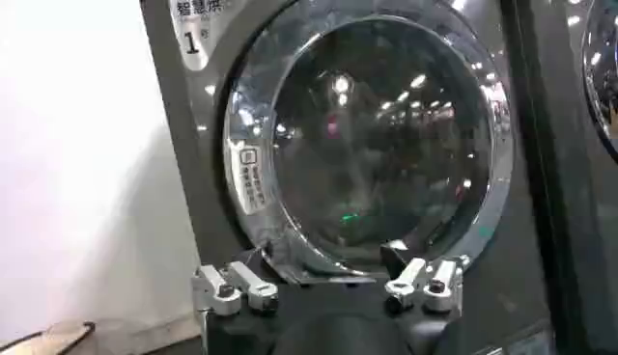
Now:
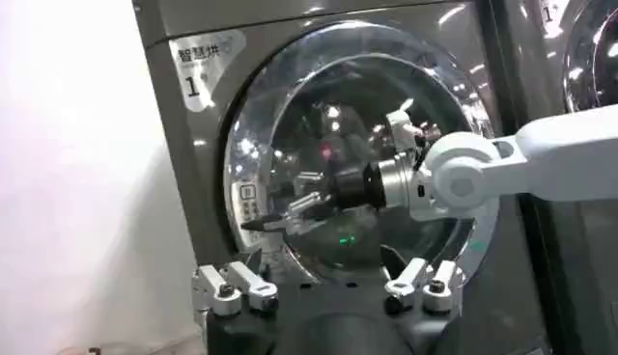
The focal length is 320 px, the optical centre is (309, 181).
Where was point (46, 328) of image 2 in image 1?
[40, 301]
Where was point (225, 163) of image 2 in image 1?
[224, 130]
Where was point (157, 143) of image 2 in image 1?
[158, 121]
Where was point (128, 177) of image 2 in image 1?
[125, 151]
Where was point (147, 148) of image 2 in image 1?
[145, 121]
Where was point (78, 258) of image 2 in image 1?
[73, 231]
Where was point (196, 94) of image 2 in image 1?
[195, 51]
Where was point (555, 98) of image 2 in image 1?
[574, 77]
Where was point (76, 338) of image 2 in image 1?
[71, 311]
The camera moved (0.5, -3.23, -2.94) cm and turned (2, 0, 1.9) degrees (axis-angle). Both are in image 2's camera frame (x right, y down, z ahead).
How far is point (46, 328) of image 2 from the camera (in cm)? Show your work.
Match in image 1: (40, 301)
Lens distortion: small
Without the rotation = (40, 301) rotated by (-2, 0, -1.9) degrees = (41, 323)
Shift in x = 41 − 46 = -5 px, too small to triangulate
Depth by eye ≈ 111.8 cm
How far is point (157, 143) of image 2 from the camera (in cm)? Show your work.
Match in image 1: (158, 121)
Lens distortion: small
Without the rotation = (158, 121) rotated by (-2, 0, -1.9) degrees = (157, 137)
Shift in y = 137 − 143 = -6 px, too small to triangulate
Depth by eye ≈ 124.1 cm
